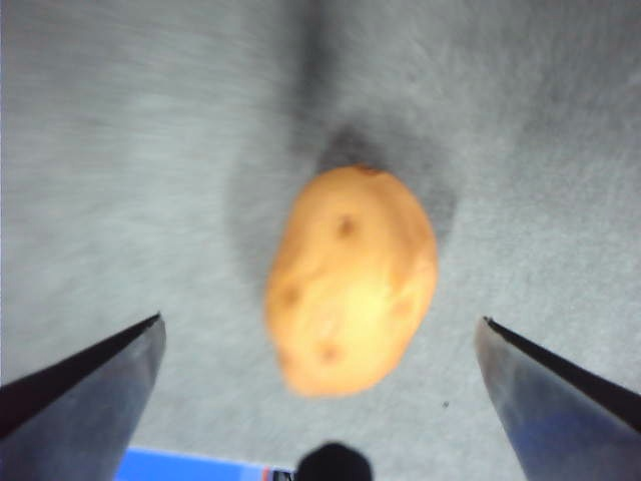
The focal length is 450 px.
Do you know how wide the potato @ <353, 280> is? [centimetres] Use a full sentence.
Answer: Side to side, the width of the potato @ <353, 280> is about 6.3 centimeters.
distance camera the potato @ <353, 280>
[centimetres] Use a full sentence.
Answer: Measured from the camera, the potato @ <353, 280> is 16.1 centimeters away.
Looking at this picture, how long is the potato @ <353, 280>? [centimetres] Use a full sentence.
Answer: In real life, the potato @ <353, 280> is about 9.2 centimeters long.
